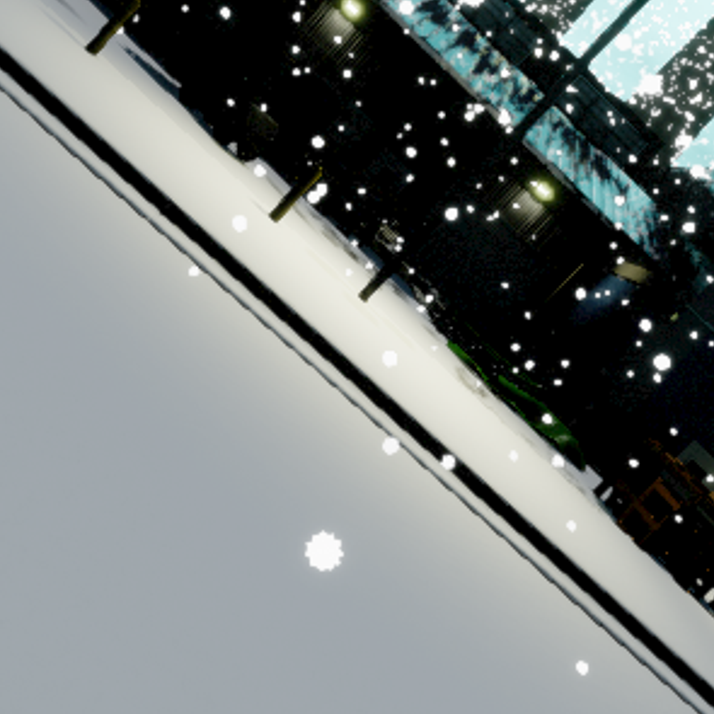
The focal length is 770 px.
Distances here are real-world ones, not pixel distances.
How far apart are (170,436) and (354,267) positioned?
13.4 metres

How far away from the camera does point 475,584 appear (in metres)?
6.99

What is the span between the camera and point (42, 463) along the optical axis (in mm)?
3645

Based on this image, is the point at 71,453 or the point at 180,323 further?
the point at 180,323

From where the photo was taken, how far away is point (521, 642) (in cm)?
673

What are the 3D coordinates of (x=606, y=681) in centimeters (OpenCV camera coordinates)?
(235, 297, 772)

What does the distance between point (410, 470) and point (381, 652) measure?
359 cm

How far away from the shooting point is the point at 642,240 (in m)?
23.0

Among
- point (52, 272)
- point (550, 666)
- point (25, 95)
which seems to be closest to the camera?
point (52, 272)

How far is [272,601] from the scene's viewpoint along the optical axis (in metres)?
4.25

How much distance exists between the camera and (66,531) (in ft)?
11.3

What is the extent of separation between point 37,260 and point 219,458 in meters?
1.84

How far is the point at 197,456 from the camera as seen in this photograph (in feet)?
15.9

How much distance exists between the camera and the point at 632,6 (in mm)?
12025

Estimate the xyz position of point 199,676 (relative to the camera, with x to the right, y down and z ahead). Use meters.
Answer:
(-0.64, 1.27, 3.41)

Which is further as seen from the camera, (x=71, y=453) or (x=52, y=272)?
(x=52, y=272)

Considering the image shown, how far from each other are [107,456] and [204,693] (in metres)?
1.31

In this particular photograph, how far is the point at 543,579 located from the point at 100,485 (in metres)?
6.32

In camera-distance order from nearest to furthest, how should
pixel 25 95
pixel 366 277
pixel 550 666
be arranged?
pixel 550 666
pixel 25 95
pixel 366 277

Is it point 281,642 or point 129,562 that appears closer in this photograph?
point 129,562

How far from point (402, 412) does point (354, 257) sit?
11.0 metres

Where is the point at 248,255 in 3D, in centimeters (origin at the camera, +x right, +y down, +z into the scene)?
(-129, -126, 914)

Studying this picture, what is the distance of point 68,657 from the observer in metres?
2.94
